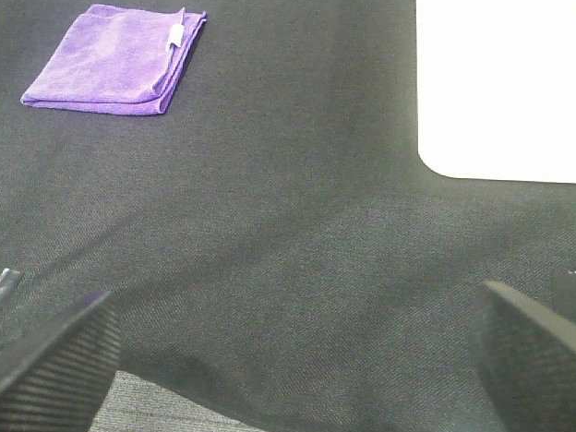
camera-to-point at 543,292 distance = 34.7cm
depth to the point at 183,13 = 56.5cm
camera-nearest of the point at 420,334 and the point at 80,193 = the point at 420,334
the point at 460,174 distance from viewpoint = 40.5cm
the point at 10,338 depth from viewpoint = 35.9cm
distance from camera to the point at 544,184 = 39.8cm
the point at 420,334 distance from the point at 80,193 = 32.1cm
